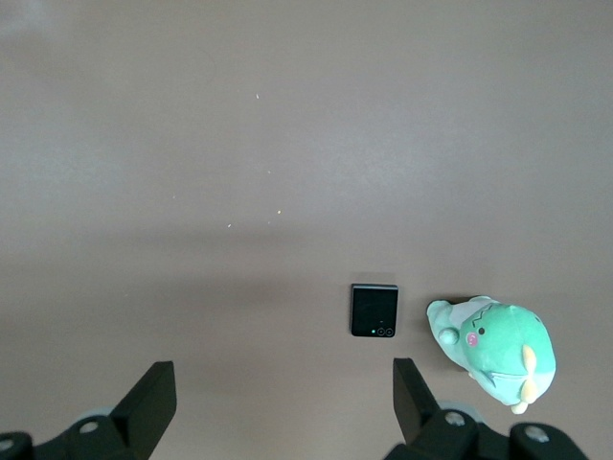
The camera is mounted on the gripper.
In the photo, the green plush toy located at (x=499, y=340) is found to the right of the gripper.
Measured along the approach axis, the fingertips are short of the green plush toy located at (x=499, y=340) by 0.25 m.
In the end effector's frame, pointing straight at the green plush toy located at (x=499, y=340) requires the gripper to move down.
